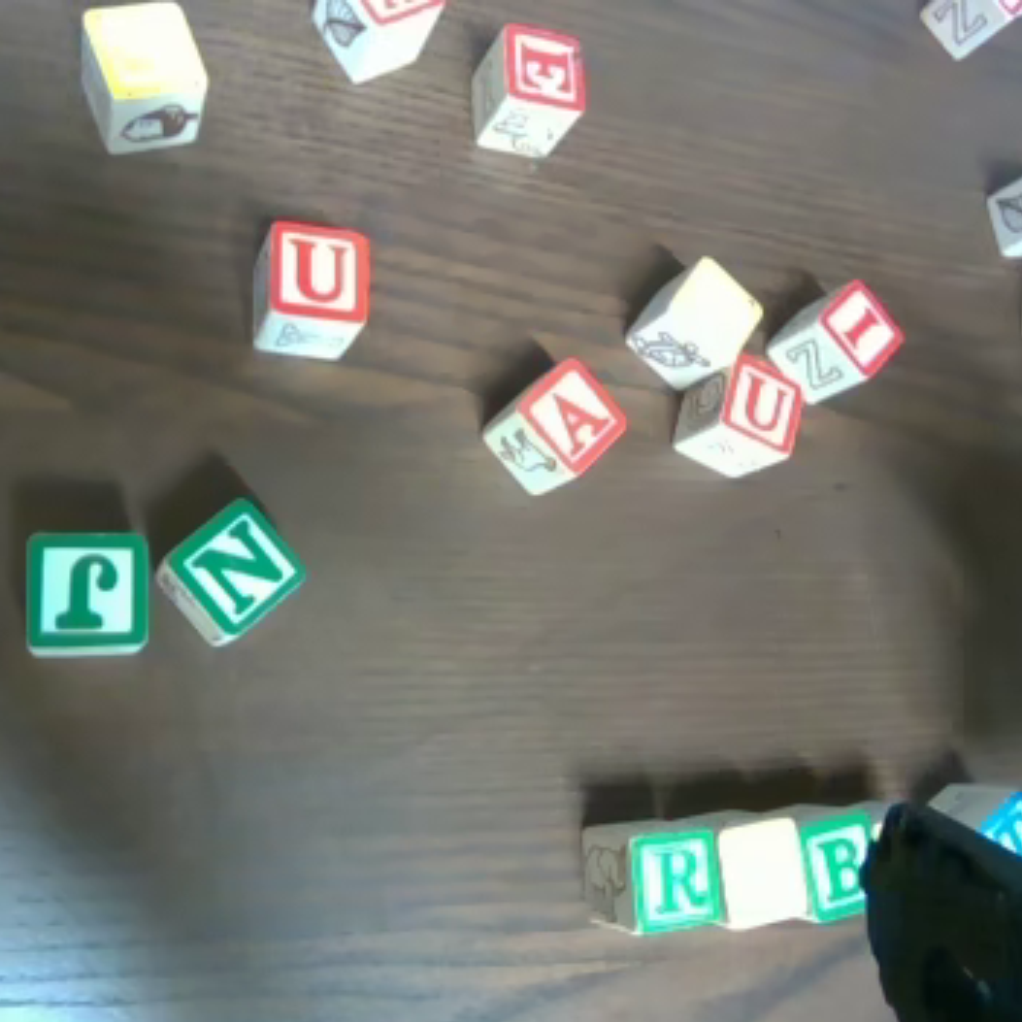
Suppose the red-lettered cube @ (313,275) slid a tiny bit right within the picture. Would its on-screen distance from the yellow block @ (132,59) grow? yes
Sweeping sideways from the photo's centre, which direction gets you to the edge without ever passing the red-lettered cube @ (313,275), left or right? right
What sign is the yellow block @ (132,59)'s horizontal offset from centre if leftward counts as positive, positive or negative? positive
